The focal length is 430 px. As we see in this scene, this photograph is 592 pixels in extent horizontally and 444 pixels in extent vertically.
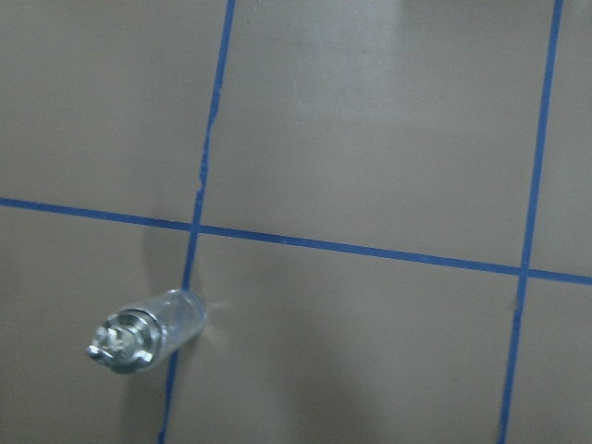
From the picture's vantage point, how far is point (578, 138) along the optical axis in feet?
1.709

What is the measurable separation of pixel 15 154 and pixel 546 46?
67.2cm

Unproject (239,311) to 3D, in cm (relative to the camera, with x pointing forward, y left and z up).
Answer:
(52.0, 7.1, -11.0)

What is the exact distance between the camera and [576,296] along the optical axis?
1.686ft

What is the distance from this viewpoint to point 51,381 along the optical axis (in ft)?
1.705

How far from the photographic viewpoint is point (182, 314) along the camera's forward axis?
46.6 centimetres

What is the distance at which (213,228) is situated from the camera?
0.525m

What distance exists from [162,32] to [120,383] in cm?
43.5

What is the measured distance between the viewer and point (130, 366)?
36.0 cm

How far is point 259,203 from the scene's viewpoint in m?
0.525

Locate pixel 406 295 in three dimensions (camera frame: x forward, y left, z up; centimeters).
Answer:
(51.8, -13.2, -9.1)

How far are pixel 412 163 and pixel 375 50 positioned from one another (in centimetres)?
14.7

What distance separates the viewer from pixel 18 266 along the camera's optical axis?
0.526m

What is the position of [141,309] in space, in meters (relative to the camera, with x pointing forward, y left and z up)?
(0.396, 0.144, -0.082)

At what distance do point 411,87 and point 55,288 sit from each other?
50.1 cm

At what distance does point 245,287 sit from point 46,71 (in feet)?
1.207

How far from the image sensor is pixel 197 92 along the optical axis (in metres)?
0.531

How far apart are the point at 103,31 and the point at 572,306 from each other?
668 mm
